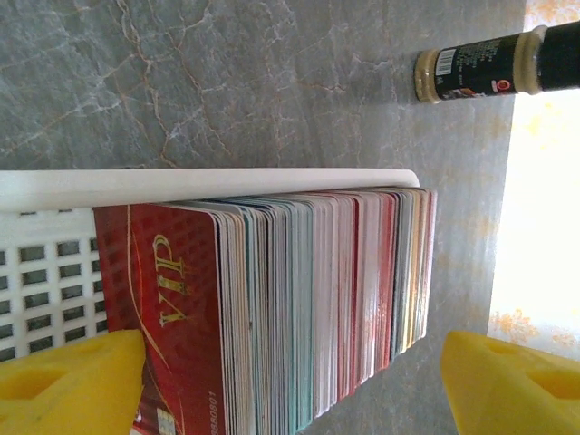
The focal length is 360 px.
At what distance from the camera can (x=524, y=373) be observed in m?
0.068

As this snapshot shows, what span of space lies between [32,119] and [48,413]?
8.4 cm

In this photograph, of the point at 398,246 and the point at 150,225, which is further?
the point at 398,246

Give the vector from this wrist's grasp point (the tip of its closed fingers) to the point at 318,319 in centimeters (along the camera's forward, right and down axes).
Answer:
(3.0, 0.8, 0.1)

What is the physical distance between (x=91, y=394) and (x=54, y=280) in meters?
0.056

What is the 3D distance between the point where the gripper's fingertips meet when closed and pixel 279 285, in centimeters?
2.0

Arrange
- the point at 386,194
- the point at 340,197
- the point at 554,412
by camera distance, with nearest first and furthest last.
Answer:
1. the point at 554,412
2. the point at 340,197
3. the point at 386,194

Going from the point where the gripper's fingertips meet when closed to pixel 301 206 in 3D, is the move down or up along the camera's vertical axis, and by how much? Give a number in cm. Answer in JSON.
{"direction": "up", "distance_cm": 3.8}

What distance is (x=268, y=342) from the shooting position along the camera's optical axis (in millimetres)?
107

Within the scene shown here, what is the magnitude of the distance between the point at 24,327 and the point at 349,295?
0.352 ft

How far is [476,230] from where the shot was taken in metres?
0.423

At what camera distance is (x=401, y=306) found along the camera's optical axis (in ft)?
0.558

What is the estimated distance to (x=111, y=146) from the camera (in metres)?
0.120

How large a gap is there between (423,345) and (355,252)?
0.895 feet

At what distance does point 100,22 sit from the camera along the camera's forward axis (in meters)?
0.112

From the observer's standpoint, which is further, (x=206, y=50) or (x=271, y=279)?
(x=206, y=50)

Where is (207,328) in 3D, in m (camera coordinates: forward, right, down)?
(0.095, -0.023, 0.031)

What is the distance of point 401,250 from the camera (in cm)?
16.2

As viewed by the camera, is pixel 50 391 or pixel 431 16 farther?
pixel 431 16

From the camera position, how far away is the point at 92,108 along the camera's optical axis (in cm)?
11.4

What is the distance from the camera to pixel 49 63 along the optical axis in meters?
0.104

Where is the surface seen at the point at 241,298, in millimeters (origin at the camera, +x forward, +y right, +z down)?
(97, -14, 23)

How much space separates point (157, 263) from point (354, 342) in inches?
3.32

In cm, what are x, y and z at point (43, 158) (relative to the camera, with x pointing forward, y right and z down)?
(10.7, -7.6, -1.7)

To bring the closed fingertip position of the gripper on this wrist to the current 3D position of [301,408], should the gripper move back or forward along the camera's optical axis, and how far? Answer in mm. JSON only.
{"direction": "forward", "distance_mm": 31}

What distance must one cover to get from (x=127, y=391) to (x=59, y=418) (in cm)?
2.5

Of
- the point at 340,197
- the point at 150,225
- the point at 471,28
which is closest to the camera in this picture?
the point at 150,225
